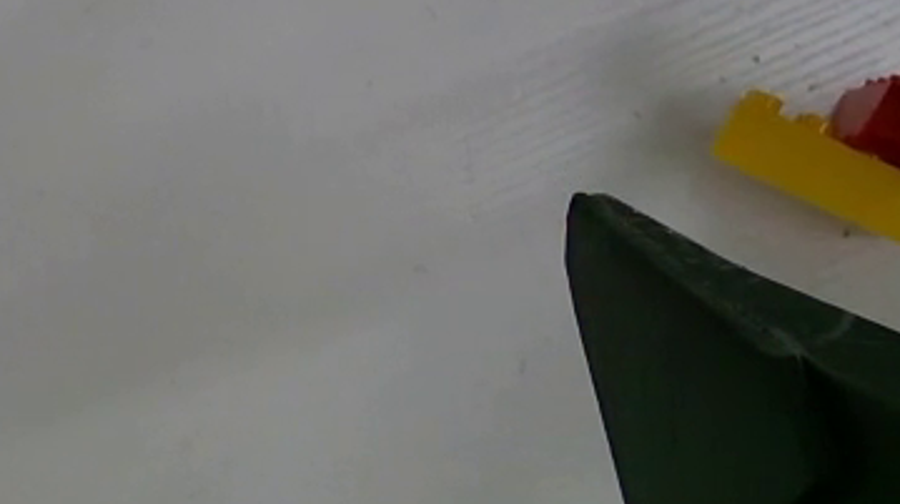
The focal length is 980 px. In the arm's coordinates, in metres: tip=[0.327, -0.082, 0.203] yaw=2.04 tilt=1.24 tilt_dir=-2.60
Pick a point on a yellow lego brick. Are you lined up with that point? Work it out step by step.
Yellow lego brick: pixel (785, 151)
Where the gripper would land, going straight down: (410, 345)
Error right in the picture ≈ 0.118 m
Error up in the picture ≈ 0.050 m
Picture right, in the arm's axes = (cos(yaw), sin(yaw)) = (cos(2.04), sin(2.04)) = (-0.452, 0.892)
Picture up, in the arm's axes = (-sin(yaw), cos(yaw)) = (-0.892, -0.452)
Move = error right · picture right + error up · picture up = 0.118 · (-0.452, 0.892) + 0.050 · (-0.892, -0.452) = (-0.098, 0.083) m
Target = tip + move = (0.327, -0.082) + (-0.098, 0.083) = (0.229, 0.001) m
Length of the move = √((-0.098)² + 0.083²) = 0.128 m
Lined up (within 0.02 m)? 0.128 ≥ 0.02, so no
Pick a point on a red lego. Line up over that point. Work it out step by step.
Red lego: pixel (886, 119)
Where the gripper would land, going straight down: (410, 345)
Error right in the picture ≈ 0.141 m
Error up in the picture ≈ 0.053 m
Picture right, in the arm's axes = (cos(yaw), sin(yaw)) = (cos(2.04), sin(2.04)) = (-0.452, 0.892)
Picture up, in the arm's axes = (-sin(yaw), cos(yaw)) = (-0.892, -0.452)
Move = error right · picture right + error up · picture up = 0.141 · (-0.452, 0.892) + 0.053 · (-0.892, -0.452) = (-0.111, 0.102) m
Target = tip + move = (0.327, -0.082) + (-0.111, 0.102) = (0.216, 0.020) m
Length of the move = √((-0.111)² + 0.102²) = 0.151 m
Lined up before the move (within 0.02 m)? 0.151 ≥ 0.02, so no
